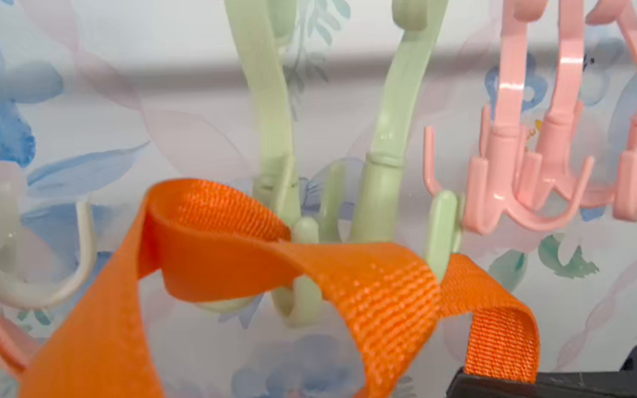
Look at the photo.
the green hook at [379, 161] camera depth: 18.3 cm
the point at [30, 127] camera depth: 39.6 cm
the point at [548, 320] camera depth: 56.0 cm
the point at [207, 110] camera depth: 41.0 cm
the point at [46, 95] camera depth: 38.7 cm
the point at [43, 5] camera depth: 36.2 cm
